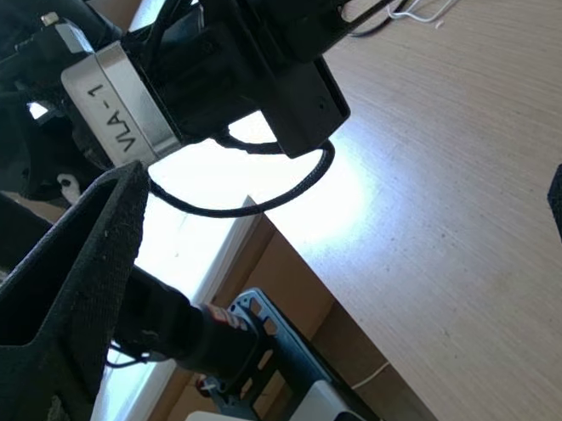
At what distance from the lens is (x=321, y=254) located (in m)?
0.680

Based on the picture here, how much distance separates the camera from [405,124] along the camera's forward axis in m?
0.623

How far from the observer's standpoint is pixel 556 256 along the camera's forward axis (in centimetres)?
42.5

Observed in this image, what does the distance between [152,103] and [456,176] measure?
415 mm

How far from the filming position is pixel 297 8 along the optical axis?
0.227m

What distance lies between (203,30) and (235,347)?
564 mm

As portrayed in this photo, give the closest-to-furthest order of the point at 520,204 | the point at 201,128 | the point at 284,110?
1. the point at 284,110
2. the point at 201,128
3. the point at 520,204

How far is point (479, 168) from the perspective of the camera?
1.690 ft

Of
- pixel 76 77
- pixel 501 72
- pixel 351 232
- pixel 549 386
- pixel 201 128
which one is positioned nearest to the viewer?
pixel 76 77

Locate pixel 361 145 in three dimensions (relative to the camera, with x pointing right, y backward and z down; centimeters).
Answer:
(10.0, -67.8, -8.1)

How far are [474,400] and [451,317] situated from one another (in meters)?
0.075

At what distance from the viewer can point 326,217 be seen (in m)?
0.696

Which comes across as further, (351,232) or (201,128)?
(351,232)

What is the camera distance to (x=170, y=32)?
0.256 metres

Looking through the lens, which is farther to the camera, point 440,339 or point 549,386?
point 440,339

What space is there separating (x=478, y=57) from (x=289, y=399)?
457 millimetres

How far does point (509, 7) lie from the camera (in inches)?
21.35

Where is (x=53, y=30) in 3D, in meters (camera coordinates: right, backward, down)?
(-0.102, -0.249, -0.081)

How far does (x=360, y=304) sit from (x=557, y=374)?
0.231 meters

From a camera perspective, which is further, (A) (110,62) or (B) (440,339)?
(B) (440,339)

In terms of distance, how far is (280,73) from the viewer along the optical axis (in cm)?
24.0

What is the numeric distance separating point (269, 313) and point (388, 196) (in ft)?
0.869

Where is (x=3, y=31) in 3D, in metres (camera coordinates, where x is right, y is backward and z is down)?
(-0.125, -0.250, -0.081)
